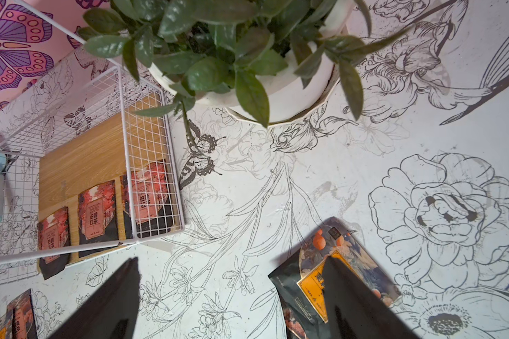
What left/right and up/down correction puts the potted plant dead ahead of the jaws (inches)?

Left 0.0 inches; up 3.5 inches

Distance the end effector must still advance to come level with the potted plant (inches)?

1.8 inches

